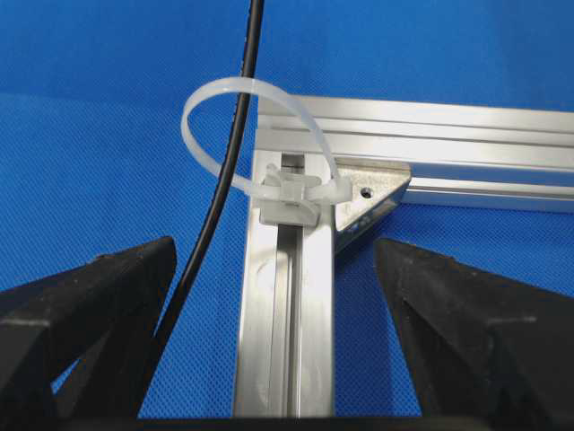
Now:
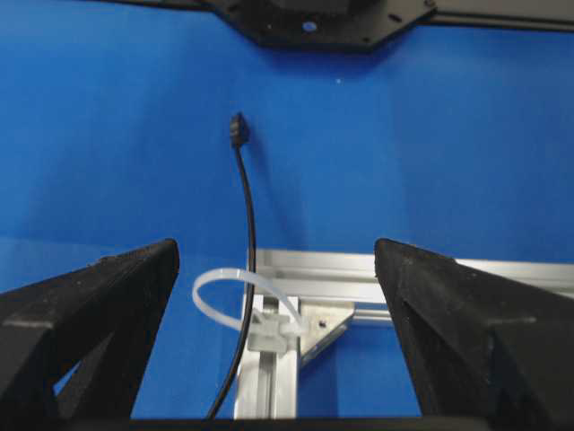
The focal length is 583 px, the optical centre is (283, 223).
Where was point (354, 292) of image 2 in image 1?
[411, 151]
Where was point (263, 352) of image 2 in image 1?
[282, 226]
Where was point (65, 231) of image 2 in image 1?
[13, 83]
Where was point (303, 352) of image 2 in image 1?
[340, 229]
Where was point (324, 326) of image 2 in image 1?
[368, 196]
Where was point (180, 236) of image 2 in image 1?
[167, 91]
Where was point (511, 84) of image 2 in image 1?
out of view
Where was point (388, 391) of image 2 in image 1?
hidden
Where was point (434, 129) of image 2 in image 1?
out of view
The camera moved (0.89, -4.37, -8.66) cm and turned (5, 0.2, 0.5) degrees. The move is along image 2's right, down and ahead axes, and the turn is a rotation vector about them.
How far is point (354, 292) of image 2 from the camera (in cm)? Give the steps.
Same point in image 1: (411, 151)
Lens distortion: small
Without the rotation = (411, 151) rotated by (-5, -0.2, -0.5) degrees = (408, 201)
Parallax in y = 201 - 292 = -91 px
Pixels from centre = 201 - 223 = -22 px
Depth = (focal length * move down - pixels from centre * move ahead) / parallax = (583 * (-4.37) - (-22) * (-8.66)) / (-91) = (-2547.71 - 190.52) / (-91) = -2738.23 / (-91) = 30.1 cm
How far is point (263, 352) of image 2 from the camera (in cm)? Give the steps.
Same point in image 1: (282, 226)
Lens distortion: small
Without the rotation = (282, 226) rotated by (-5, -0.2, -0.5) degrees = (280, 277)
Parallax in y = 277 - 352 = -75 px
Pixels from centre = 277 - 223 = 54 px
Depth = (focal length * move down - pixels from centre * move ahead) / parallax = (583 * (-4.37) - 54 * (-8.66)) / (-75) = (-2547.71 - (-467.64)) / (-75) = -2080.07 / (-75) = 27.7 cm
